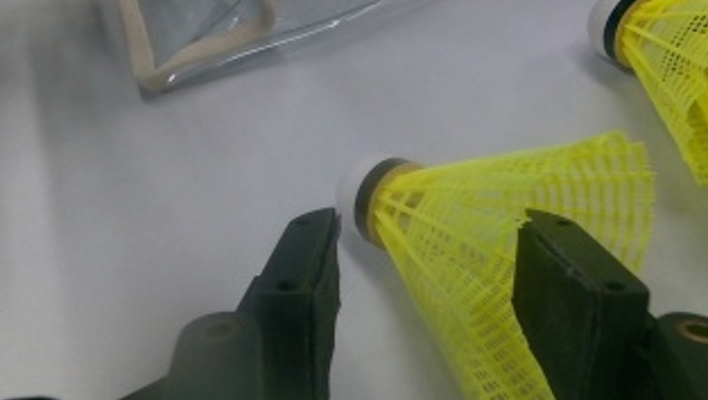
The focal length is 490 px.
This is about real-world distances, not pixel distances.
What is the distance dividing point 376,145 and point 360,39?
0.067 meters

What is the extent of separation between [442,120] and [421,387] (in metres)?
0.097

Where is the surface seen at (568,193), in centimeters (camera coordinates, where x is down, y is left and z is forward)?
(-0.2, -5.2, 11.7)

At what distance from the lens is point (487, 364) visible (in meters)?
0.119

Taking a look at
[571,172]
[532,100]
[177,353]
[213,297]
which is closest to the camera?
[177,353]

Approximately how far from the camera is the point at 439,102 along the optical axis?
0.610 feet

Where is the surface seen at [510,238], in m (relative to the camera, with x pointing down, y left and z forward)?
(0.010, -0.041, 0.125)

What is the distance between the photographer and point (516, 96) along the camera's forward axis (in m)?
0.179

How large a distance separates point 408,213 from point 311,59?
0.395 ft

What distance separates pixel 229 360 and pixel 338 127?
136 mm

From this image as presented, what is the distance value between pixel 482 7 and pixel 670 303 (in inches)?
5.88

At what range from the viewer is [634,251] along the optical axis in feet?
0.369

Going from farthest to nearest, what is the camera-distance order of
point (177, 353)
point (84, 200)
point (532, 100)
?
point (84, 200) → point (532, 100) → point (177, 353)

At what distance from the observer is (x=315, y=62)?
0.718 ft

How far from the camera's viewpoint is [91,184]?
201 millimetres

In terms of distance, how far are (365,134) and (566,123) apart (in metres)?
0.071

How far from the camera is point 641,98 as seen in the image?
0.542ft

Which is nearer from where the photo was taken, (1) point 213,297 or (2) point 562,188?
(2) point 562,188

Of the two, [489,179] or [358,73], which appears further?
[358,73]

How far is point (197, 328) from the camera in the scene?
7.0cm

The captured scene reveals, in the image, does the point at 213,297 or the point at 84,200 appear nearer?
the point at 213,297

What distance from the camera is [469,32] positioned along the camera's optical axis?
0.208 metres

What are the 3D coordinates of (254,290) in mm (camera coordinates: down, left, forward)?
(14, 15, 76)
